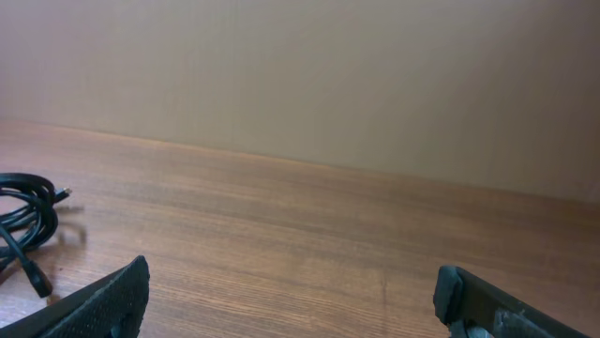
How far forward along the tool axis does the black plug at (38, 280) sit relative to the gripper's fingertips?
14.0 cm
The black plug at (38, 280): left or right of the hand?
Left
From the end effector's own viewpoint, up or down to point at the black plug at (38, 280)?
Down
